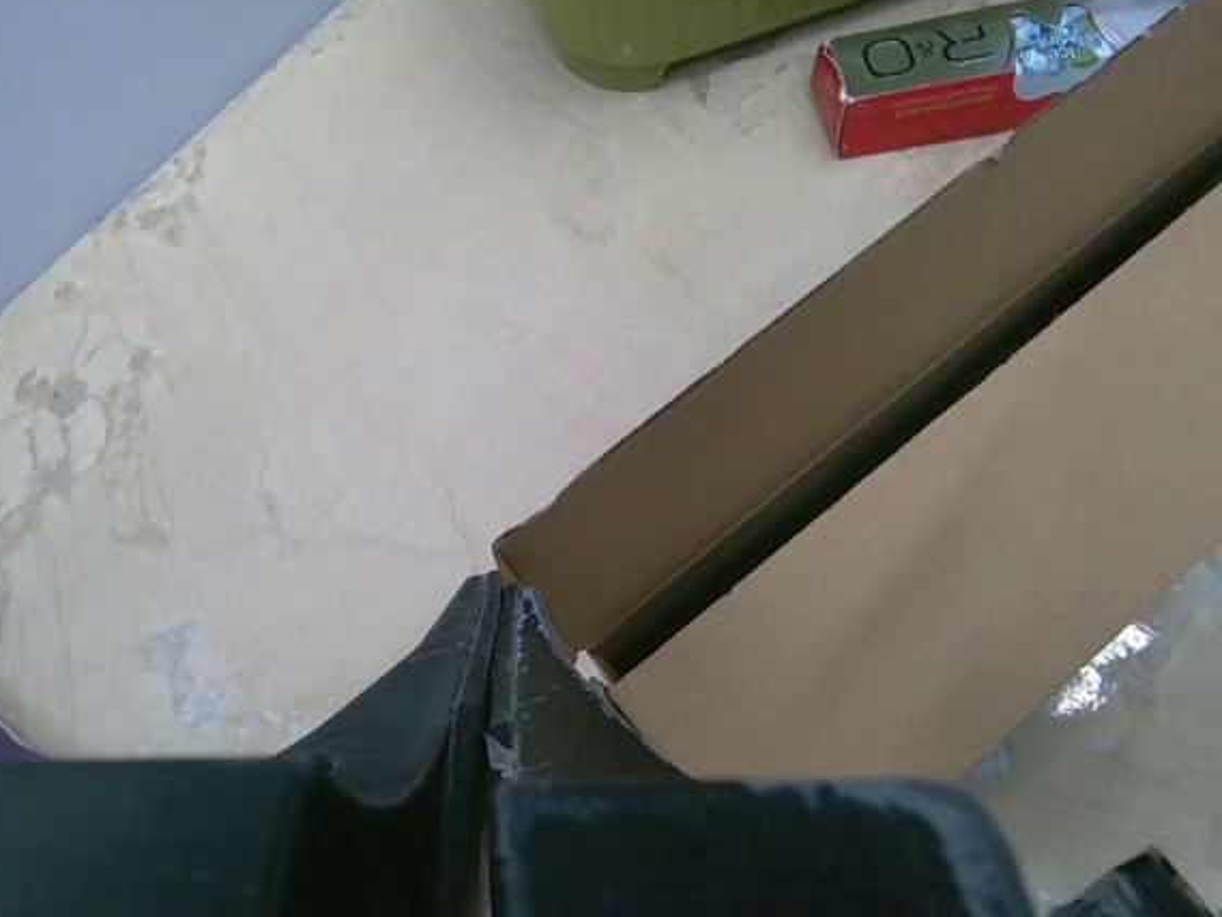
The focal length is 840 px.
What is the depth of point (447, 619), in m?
0.12
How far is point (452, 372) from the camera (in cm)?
43.9
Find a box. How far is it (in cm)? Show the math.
Location: (933, 527)
Edge pixels: (850, 265), (1131, 618)
Size in pixels = √((1131 - 850)² + (618 - 265)²) = 451 px
Actual size ≈ 10.2 cm
Distance from the camera = focal length × actual size / size in pixels = 840 × 10.2 / 451 = 19.0 cm
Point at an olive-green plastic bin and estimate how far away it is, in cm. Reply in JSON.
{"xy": [632, 7], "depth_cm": 42.8}
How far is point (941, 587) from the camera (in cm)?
18.6
